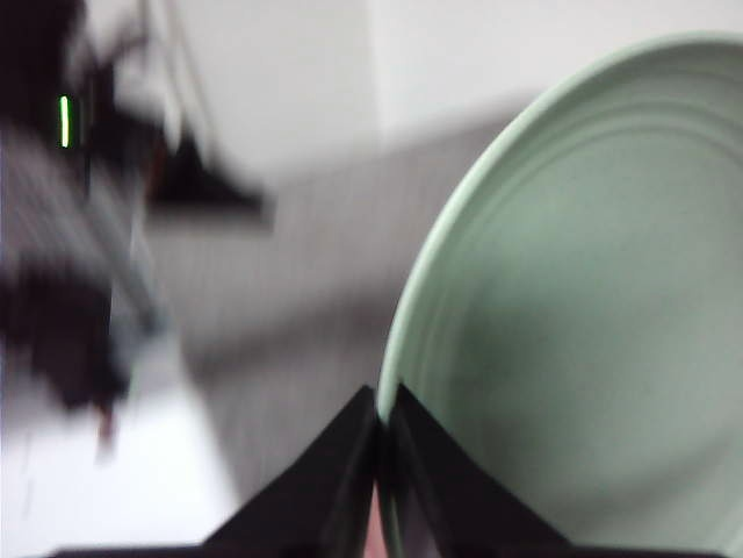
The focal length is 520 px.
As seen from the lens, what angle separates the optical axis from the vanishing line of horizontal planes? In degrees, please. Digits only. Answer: 37
